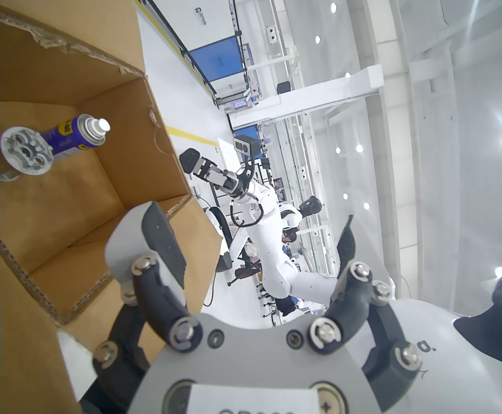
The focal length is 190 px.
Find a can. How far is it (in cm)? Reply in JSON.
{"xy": [82, 133], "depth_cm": 23.5}
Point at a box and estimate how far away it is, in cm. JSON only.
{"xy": [72, 58], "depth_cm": 19.3}
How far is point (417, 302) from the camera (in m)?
0.37
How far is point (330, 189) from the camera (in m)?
6.62
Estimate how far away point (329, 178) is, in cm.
655.1
